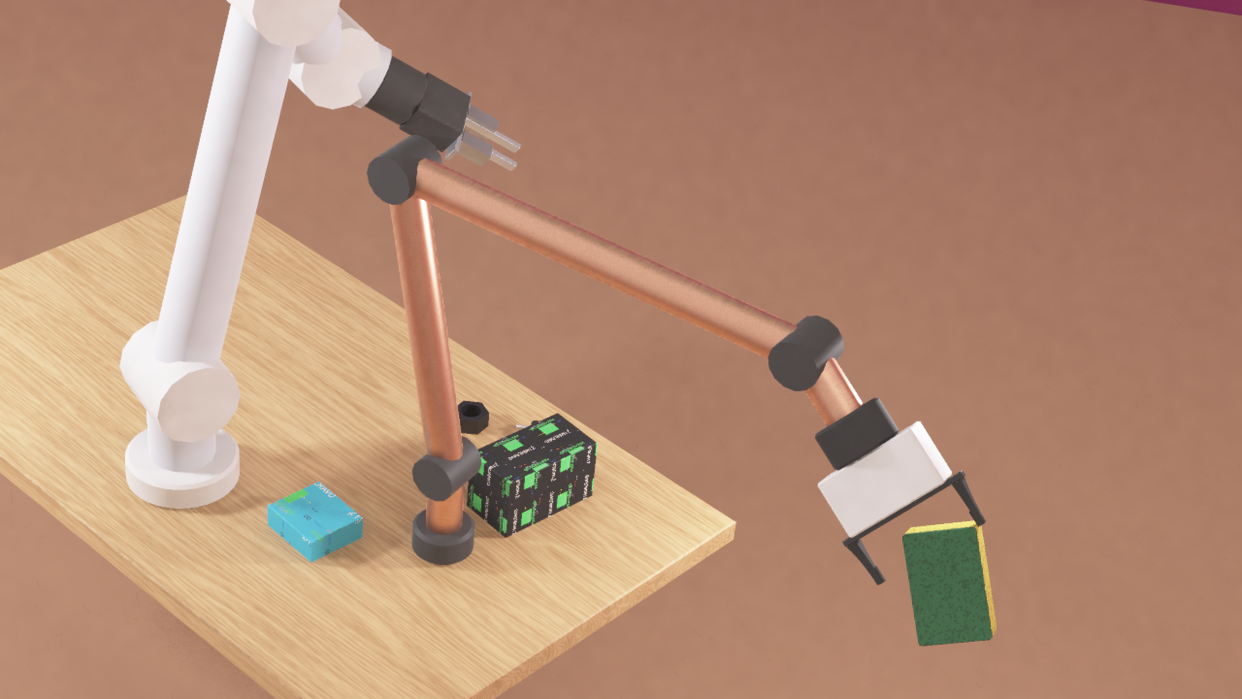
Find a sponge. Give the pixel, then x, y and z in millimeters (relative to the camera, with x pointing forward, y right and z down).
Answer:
[949, 583], at (1993, 308, 219)

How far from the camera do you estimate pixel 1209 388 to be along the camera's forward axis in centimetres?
390.2

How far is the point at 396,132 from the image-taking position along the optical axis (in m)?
4.400

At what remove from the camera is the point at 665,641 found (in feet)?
10.556

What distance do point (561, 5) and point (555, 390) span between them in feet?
4.971

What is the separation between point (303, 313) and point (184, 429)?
42.2cm

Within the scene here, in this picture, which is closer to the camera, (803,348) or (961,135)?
(803,348)

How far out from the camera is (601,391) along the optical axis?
3.724 m

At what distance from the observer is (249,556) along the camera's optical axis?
7.674ft

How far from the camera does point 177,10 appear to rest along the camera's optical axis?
4759 millimetres

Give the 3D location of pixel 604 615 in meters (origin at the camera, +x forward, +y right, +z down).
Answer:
(2.330, -0.019, 0.291)

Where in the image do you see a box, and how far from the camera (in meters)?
(314, 521), 2.352 meters

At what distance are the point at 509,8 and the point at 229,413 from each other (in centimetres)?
270.3

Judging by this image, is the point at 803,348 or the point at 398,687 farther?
the point at 398,687

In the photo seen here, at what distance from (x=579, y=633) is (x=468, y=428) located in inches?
13.80

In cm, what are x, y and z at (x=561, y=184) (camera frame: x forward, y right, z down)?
(428.8, -12.0, -33.1)

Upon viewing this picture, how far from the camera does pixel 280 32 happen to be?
83.83 inches

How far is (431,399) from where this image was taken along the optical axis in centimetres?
225.2

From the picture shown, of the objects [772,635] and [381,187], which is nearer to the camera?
[381,187]
